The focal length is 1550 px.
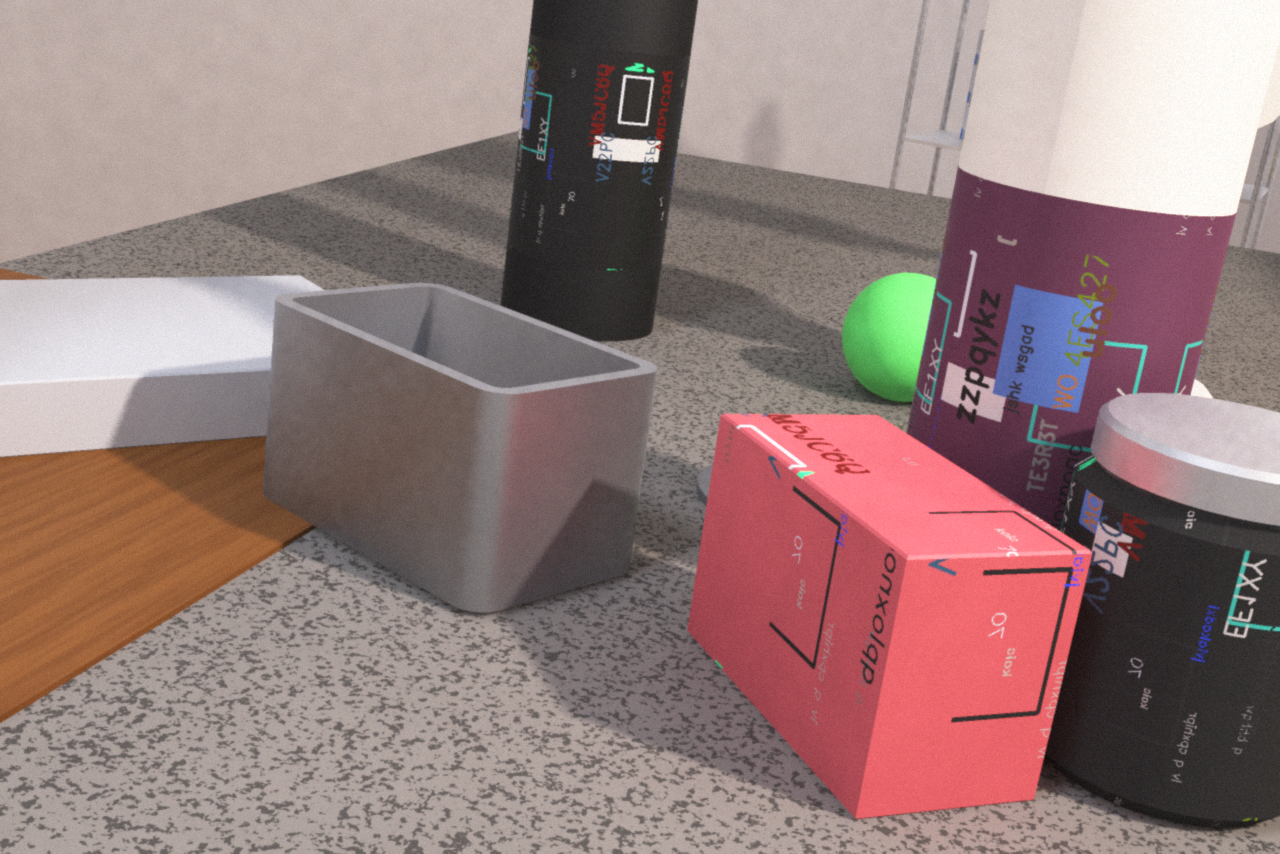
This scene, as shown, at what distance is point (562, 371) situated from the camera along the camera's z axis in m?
0.552

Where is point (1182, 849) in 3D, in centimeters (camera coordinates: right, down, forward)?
(14.5, 11.3, 41.6)

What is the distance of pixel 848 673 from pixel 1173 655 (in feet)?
0.284

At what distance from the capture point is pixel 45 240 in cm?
375.4

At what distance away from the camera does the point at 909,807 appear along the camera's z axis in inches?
16.27

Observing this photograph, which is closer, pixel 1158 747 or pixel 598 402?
pixel 1158 747

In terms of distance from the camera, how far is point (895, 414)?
2.583ft

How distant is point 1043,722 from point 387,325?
28.7cm

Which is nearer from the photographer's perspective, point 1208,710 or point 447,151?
point 1208,710

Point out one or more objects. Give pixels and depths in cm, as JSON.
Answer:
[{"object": "ball", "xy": [888, 334], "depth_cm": 77.6}, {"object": "box", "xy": [884, 610], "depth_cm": 39.5}]

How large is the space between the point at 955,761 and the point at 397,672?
161 millimetres

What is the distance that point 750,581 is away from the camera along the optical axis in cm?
46.4

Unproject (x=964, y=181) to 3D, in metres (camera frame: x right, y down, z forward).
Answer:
(0.103, -0.078, 0.495)

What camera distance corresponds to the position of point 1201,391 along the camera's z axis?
77.2 centimetres

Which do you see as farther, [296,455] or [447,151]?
[447,151]

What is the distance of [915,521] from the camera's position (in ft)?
1.348

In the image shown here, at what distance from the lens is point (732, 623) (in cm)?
47.5

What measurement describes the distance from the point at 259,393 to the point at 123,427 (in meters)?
0.054
